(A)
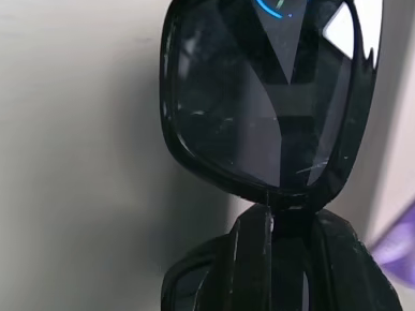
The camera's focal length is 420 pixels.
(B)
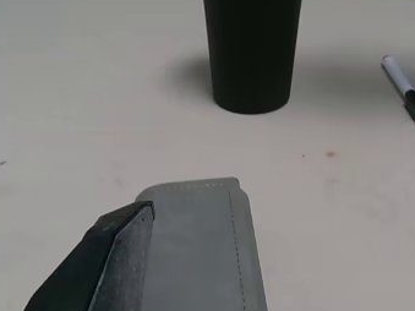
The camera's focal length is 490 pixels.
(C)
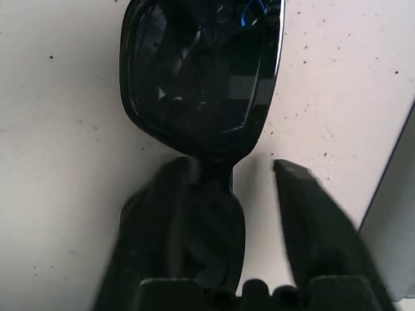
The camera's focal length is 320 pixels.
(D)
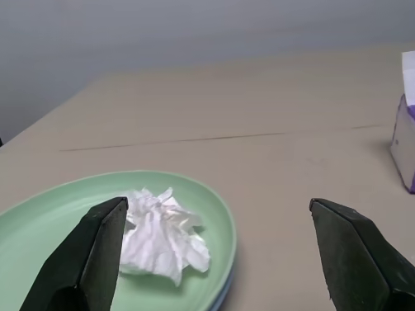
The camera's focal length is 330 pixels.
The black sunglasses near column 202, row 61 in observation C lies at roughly 11.1 cm from the camera.
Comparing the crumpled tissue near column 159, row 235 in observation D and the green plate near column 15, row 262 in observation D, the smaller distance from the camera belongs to the crumpled tissue.
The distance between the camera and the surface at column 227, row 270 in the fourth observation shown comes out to 16.8 cm.
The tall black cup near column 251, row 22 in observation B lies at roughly 31.0 cm from the camera.
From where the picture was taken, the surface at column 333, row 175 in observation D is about 31.7 cm away.
